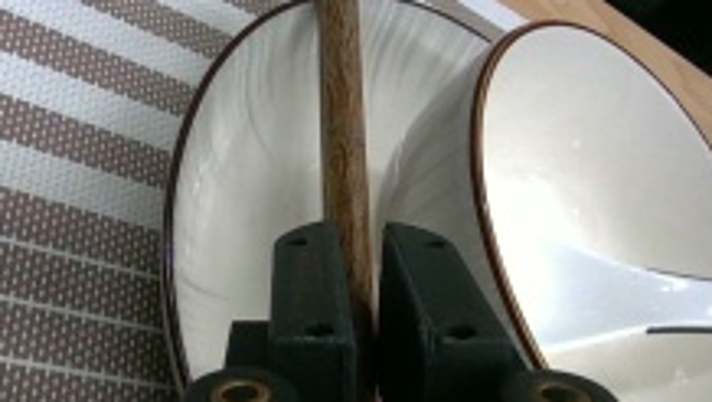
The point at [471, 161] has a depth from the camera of 13.4 centimeters.
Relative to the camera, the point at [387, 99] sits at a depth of 22.6 centimeters.
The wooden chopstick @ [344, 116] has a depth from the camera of 11.6 centimeters.
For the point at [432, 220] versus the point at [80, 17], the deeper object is the point at [80, 17].
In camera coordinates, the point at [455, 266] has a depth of 9.6 centimeters.
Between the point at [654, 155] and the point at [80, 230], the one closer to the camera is the point at [80, 230].
